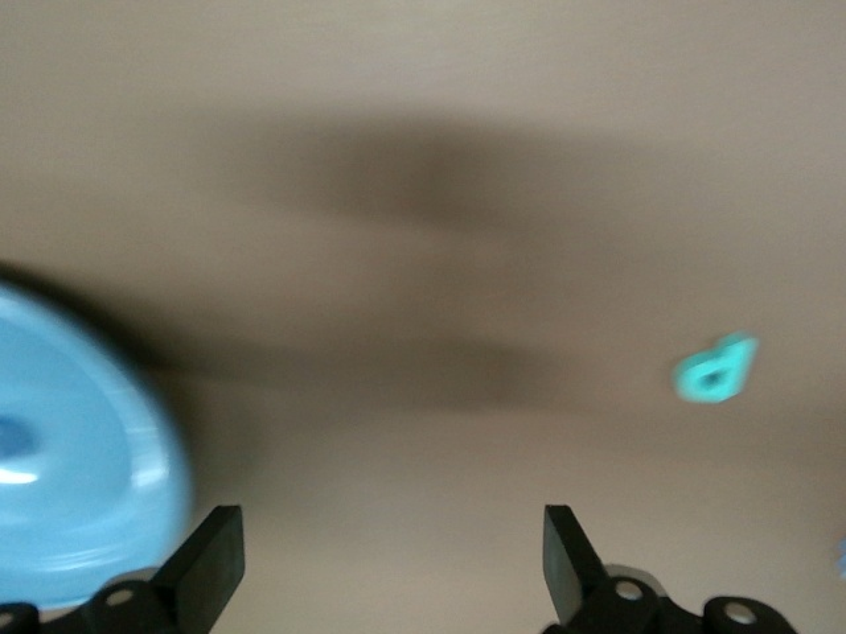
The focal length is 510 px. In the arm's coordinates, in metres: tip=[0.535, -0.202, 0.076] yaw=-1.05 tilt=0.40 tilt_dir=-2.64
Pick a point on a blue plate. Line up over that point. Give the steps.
Blue plate: at (95, 489)
Spot straight below the gripper: (404, 372)
Gap right in the picture ≈ -0.161 m
Gap up in the picture ≈ -0.061 m
Picture right, in the arm's axes = (cos(yaw), sin(yaw)) = (cos(-1.05), sin(-1.05)) = (0.498, -0.867)
Picture up, in the arm's axes = (-sin(yaw), cos(yaw)) = (0.867, 0.498)
Move = gap right × picture right + gap up × picture up = -0.161 × (0.498, -0.867) + (-0.061) × (0.867, 0.498) = (-0.133, 0.109) m
New position = tip + move = (0.535, -0.202) + (-0.133, 0.109) = (0.402, -0.093) m
Distance to move = √((-0.133)² + 0.109²) = 0.172 m
Lined up already (within 0.02 m)? 0.172 ≥ 0.02, so no
